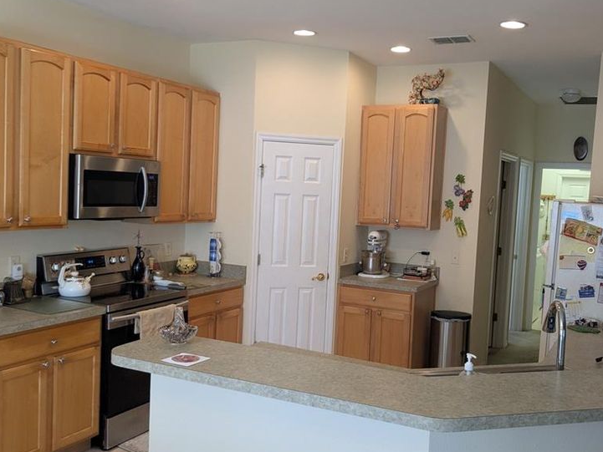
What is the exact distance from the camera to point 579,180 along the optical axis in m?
7.48

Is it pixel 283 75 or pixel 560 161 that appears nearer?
pixel 283 75

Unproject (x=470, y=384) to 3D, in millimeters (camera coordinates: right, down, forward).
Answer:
(560, 527, 2063)

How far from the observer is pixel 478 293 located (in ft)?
18.2

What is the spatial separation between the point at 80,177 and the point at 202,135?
1.29 meters

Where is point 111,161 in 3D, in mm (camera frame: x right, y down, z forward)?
(-1230, -417, 4195)

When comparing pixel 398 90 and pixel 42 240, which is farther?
pixel 398 90

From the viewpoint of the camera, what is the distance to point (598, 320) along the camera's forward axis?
4059 mm

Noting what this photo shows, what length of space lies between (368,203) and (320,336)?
1207mm

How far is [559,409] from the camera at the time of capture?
183 centimetres

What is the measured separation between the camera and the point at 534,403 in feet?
6.14

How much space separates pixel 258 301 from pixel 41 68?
2.33 m

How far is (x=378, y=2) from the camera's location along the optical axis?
3.70 meters

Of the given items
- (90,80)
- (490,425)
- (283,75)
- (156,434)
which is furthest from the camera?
(283,75)

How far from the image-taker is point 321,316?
524 centimetres

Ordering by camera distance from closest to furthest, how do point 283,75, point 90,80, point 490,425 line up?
point 490,425, point 90,80, point 283,75

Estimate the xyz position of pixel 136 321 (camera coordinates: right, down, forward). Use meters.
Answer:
(-1.04, 0.60, 4.04)

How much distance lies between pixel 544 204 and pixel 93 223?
5422 mm

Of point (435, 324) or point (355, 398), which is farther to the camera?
point (435, 324)

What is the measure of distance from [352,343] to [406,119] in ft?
6.35

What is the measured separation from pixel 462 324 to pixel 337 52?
2452 millimetres

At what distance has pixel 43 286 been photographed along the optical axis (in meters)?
4.06

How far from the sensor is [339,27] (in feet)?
14.3
